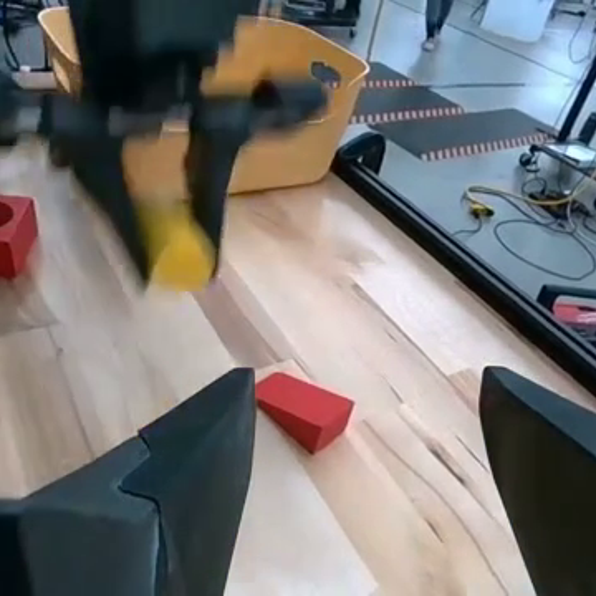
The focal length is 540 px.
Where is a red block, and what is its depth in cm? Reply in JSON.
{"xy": [310, 411], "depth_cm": 30.5}
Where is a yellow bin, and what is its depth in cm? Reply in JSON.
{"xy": [280, 50], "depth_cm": 60.6}
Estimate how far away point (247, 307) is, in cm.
39.8
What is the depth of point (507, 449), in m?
0.09
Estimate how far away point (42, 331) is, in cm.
34.1
